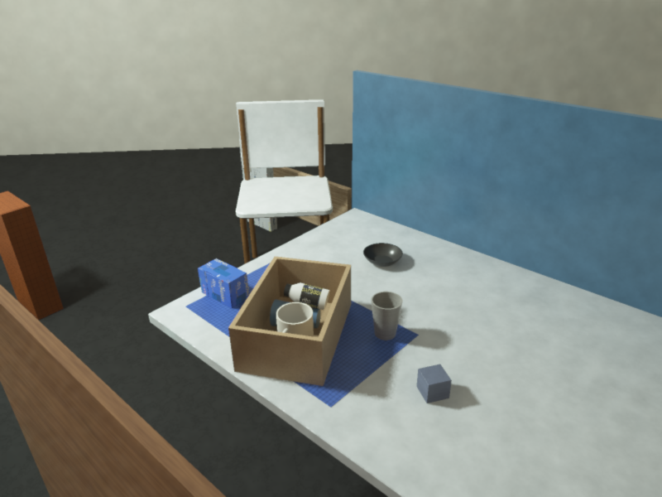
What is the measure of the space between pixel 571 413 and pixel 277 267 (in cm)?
73.7

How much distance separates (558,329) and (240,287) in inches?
31.15

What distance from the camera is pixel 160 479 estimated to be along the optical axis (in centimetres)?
56.6

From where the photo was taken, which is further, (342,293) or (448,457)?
(342,293)

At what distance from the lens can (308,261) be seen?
1321 millimetres

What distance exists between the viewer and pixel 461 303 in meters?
1.36

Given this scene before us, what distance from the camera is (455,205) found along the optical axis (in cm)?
158.2

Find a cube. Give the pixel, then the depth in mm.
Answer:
(434, 383), 1043 mm

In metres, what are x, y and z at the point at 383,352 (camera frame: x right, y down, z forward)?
(0.120, 0.236, 1.200)

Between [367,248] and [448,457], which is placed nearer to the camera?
[448,457]

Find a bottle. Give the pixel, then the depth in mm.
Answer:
(308,295), 1223 mm

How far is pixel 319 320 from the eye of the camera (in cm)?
126.2

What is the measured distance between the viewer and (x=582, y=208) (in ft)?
4.37

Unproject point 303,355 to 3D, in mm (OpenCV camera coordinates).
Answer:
(-57, 220, 1081)

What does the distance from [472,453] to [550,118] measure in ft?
2.70

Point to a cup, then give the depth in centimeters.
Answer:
[386, 316], 119.2 centimeters

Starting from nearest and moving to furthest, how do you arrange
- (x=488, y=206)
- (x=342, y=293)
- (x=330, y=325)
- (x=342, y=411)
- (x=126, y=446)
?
(x=126, y=446), (x=342, y=411), (x=330, y=325), (x=342, y=293), (x=488, y=206)

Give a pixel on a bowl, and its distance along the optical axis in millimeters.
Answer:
[382, 253], 1575 millimeters

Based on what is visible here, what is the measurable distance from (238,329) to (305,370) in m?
0.16

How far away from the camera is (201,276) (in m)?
1.38

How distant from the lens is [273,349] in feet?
3.58
